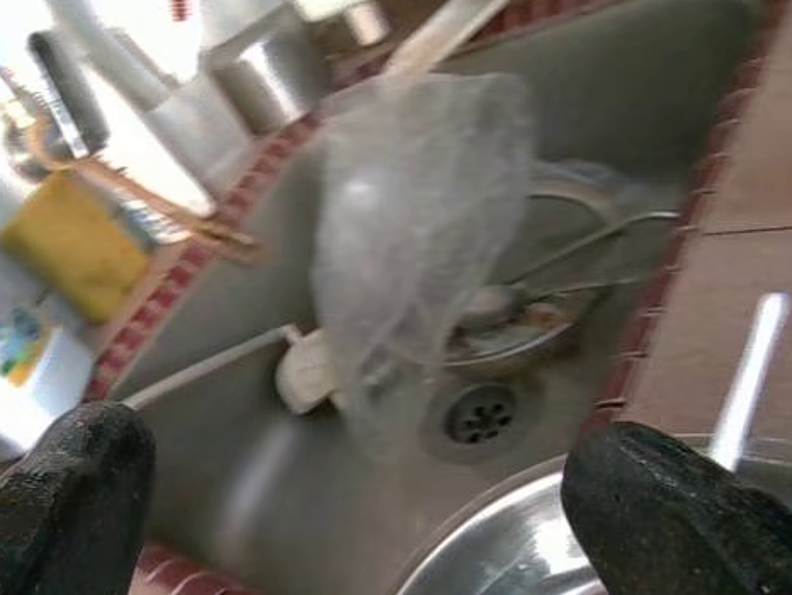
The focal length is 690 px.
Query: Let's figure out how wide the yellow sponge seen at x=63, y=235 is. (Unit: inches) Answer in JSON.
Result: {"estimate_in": 3.6}
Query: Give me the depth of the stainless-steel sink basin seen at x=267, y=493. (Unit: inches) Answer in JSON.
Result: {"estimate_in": 20.4}
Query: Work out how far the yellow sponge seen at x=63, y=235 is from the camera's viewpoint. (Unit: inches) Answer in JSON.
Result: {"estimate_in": 18.9}
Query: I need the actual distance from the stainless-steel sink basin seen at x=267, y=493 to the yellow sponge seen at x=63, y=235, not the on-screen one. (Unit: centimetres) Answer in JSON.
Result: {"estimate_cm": 23.6}
